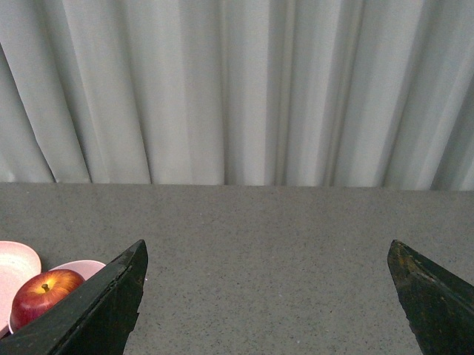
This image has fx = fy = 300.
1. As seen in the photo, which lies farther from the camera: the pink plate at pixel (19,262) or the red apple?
pink plate
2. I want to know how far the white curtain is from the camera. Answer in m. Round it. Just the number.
0.62
